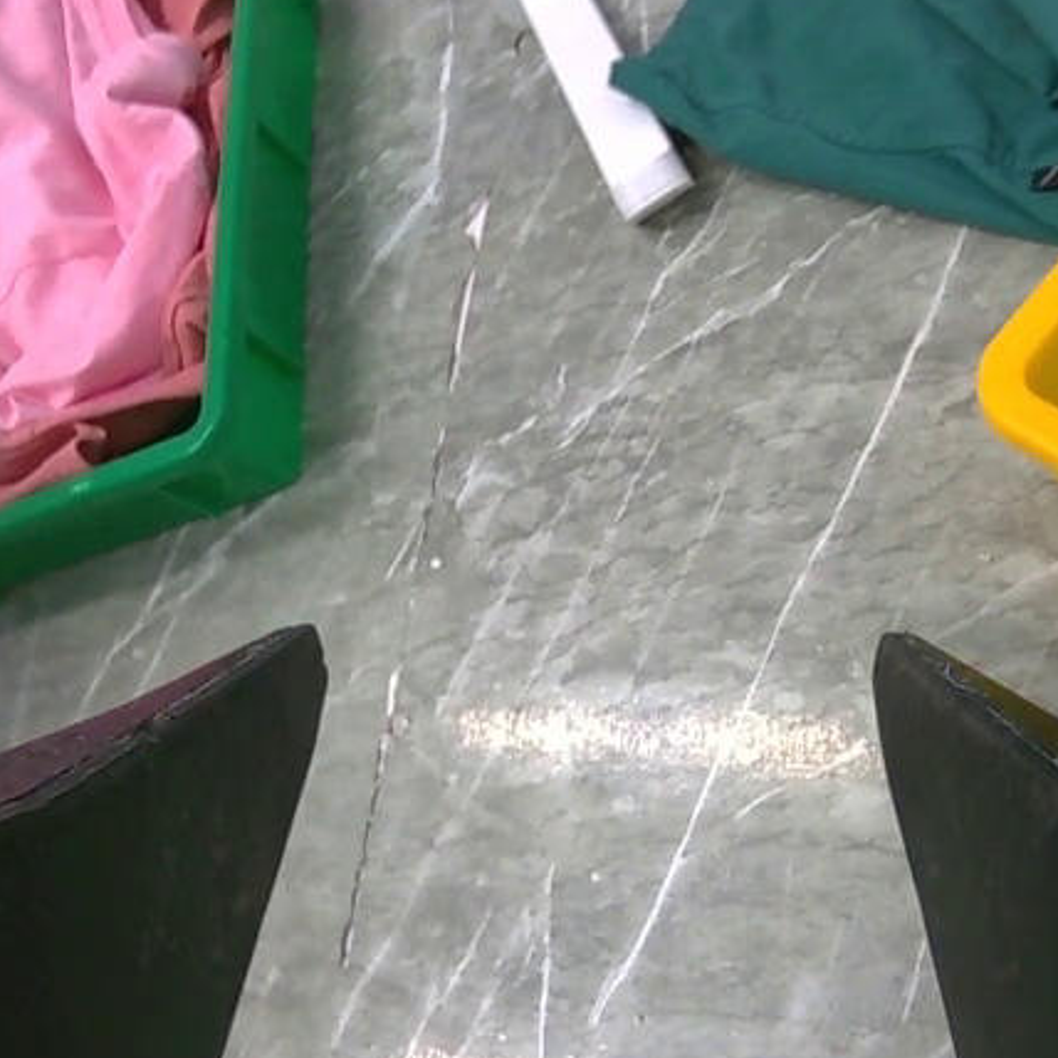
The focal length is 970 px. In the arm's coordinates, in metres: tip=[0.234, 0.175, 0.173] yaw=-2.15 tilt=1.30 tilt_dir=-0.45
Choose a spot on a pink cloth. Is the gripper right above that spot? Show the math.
Pink cloth: at (18, 189)
Going straight down, the gripper lands at: (854, 794)
Offset right in the picture ≈ -0.346 m
Offset up in the picture ≈ 0.282 m
Picture right, in the arm's axes = (cos(yaw), sin(yaw)) = (cos(-2.15), sin(-2.15)) = (-0.547, -0.837)
Picture up, in the arm's axes = (-sin(yaw), cos(yaw)) = (0.837, -0.547)
Move = offset right × picture right + offset up × picture up = -0.346 × (-0.547, -0.837) + 0.282 × (0.837, -0.547) = (0.425, 0.135) m
Target = tip + move = (0.234, 0.175) + (0.425, 0.135) = (0.659, 0.310) m
Length of the move = √(0.425² + 0.135²) = 0.446 m
Lined up (within 0.02 m)? 0.446 ≥ 0.02, so no
